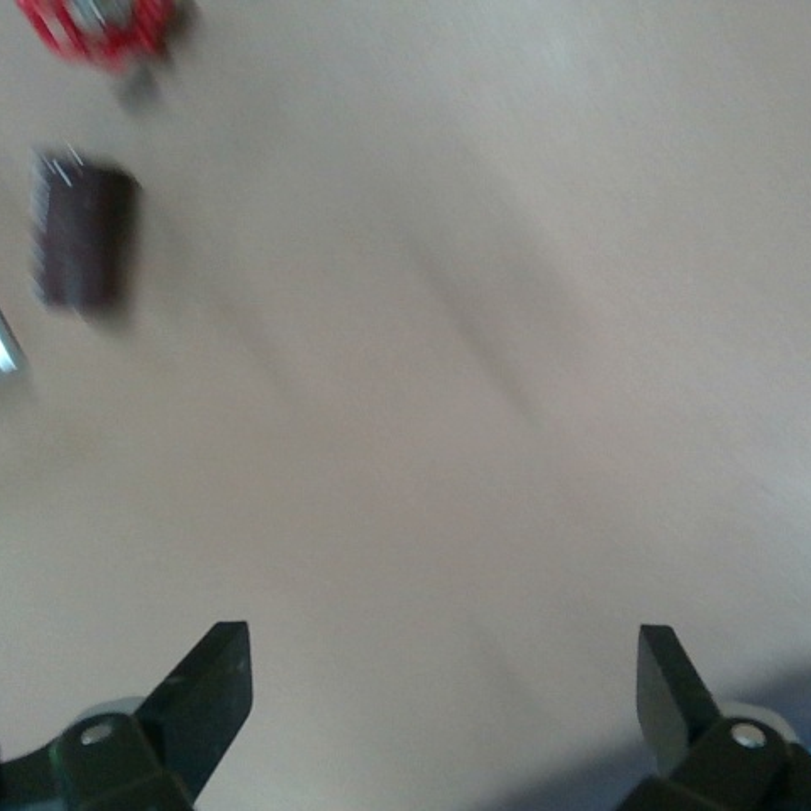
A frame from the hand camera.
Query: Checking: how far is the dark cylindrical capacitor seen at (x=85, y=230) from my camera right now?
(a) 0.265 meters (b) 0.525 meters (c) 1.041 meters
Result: a
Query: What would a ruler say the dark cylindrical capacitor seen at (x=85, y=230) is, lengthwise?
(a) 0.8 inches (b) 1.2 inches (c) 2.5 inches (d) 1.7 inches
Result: c
